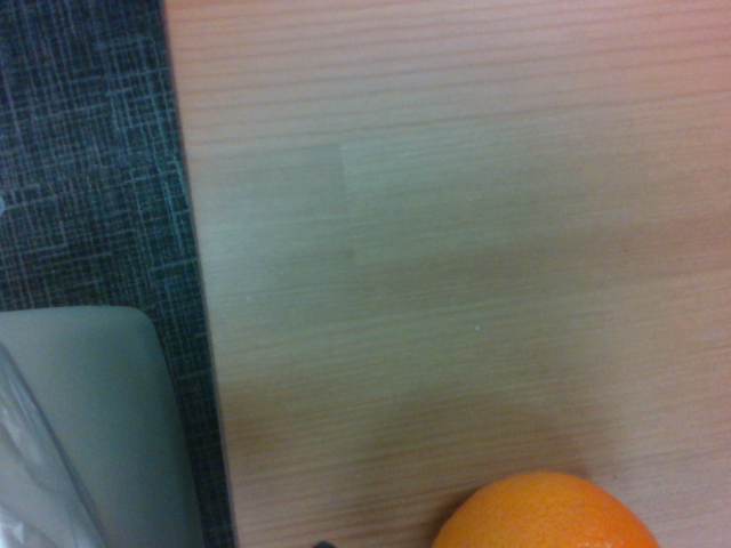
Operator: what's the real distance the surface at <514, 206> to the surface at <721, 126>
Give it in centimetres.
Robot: 5.6 centimeters
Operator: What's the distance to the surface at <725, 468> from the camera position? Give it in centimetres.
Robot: 18.0 centimeters
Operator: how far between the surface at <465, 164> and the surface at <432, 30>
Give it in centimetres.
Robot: 3.3 centimeters
